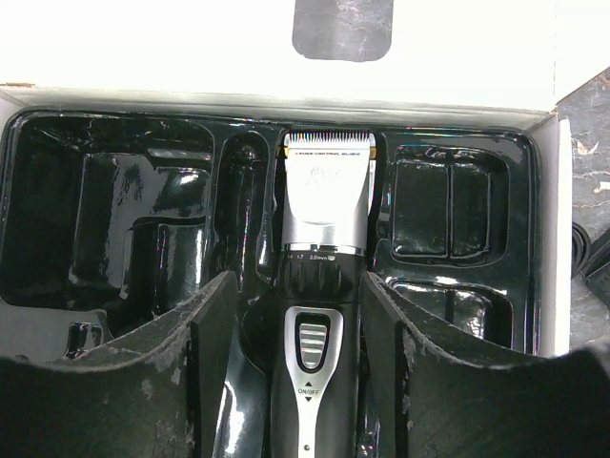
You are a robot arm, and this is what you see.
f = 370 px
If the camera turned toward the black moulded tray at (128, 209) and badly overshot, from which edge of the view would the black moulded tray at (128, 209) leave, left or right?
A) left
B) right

B

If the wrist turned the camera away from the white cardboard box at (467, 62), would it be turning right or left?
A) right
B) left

B

